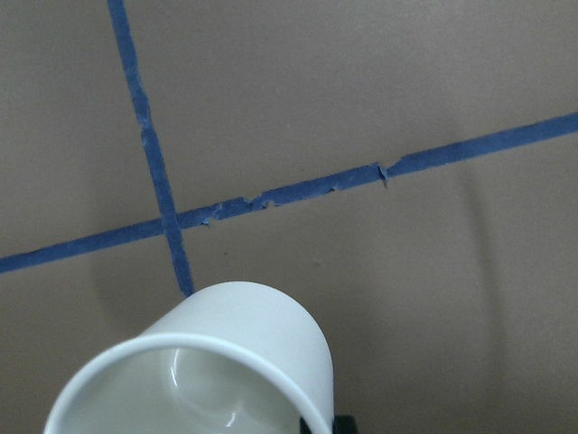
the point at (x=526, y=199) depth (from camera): 21.9 cm
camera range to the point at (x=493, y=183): 22.1 cm
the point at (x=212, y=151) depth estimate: 24.2 cm
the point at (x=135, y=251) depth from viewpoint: 25.1 cm
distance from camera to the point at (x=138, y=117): 24.7 cm
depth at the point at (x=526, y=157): 21.8 cm
